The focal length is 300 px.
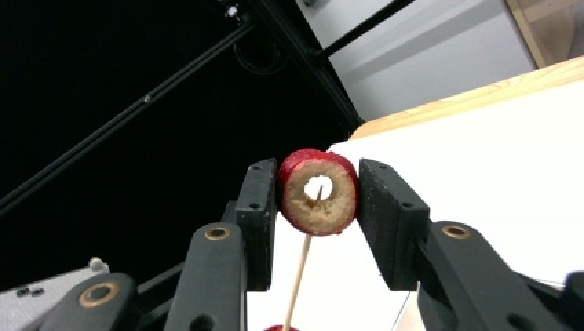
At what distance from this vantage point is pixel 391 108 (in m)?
1.763

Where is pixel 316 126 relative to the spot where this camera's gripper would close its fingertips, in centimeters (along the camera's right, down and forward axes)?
(13.1, -22.8, 159.5)

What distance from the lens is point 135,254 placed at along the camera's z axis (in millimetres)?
1145

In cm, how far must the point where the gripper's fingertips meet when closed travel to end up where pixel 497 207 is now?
21.6

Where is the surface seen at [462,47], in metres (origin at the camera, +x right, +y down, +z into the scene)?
(0.774, -0.533, 1.349)

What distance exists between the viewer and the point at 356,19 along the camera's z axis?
1.583 meters

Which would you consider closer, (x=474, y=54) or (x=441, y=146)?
(x=441, y=146)

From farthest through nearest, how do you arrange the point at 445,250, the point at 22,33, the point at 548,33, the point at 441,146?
1. the point at 548,33
2. the point at 22,33
3. the point at 441,146
4. the point at 445,250

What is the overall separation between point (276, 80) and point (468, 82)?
94.3 centimetres

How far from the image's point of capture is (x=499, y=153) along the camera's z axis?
0.296 m

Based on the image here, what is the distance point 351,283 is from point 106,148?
1.118 metres

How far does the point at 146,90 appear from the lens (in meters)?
1.207

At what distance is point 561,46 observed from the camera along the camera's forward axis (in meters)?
1.292

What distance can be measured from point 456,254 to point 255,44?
1623 millimetres

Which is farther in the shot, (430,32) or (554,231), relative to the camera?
(430,32)

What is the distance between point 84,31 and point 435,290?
4.639 feet

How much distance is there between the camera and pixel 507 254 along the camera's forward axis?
21.4 centimetres

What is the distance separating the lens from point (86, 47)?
3.618 feet

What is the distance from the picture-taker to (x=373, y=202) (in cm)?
8.9

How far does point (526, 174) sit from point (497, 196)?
0.100 ft

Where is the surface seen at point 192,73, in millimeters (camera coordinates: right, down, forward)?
(-430, -395, 1293)

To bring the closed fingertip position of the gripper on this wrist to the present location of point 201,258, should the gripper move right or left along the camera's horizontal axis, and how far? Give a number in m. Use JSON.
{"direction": "left", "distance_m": 0.027}

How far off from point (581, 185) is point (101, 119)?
1293 millimetres

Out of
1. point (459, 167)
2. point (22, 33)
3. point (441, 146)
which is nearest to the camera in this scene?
point (459, 167)

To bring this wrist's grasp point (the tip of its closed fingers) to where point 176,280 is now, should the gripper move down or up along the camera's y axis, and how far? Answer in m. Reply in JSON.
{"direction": "down", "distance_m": 0.019}

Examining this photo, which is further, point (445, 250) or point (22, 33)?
point (22, 33)

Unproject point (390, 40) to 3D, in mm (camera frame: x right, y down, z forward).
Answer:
(509, -640, 1535)
